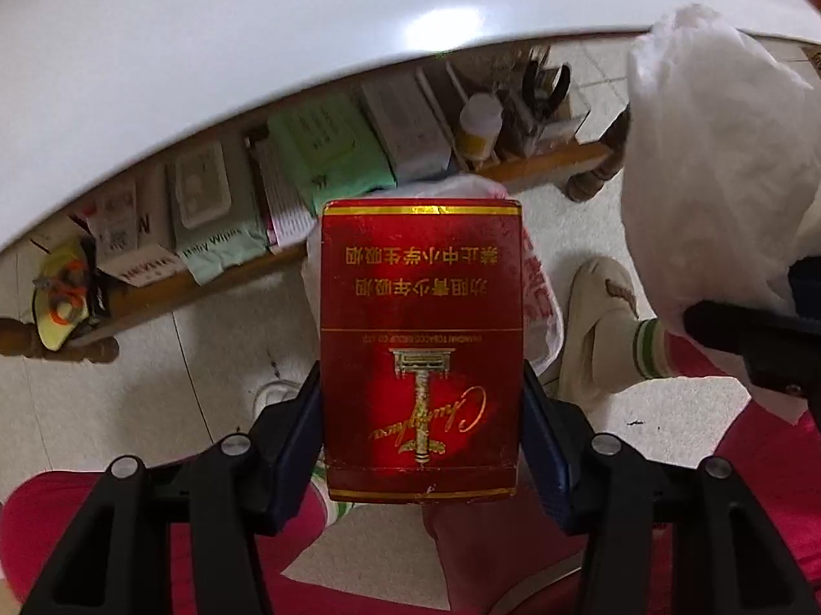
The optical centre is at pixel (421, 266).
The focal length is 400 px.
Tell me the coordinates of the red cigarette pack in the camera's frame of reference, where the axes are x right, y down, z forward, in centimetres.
(0.0, 2.0, 10.2)
